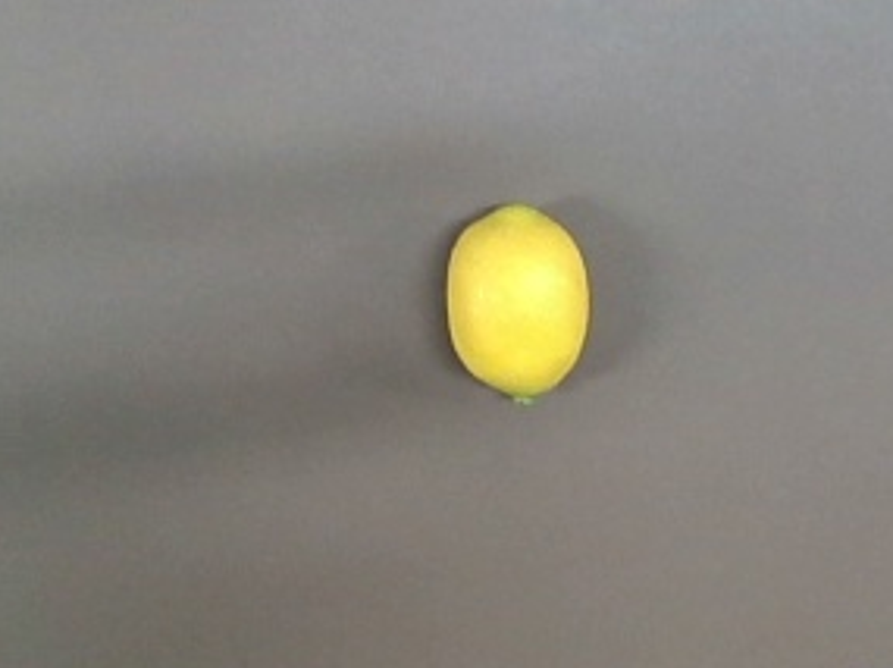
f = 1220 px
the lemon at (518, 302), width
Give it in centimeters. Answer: 6.4cm
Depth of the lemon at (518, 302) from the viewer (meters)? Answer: 0.509m
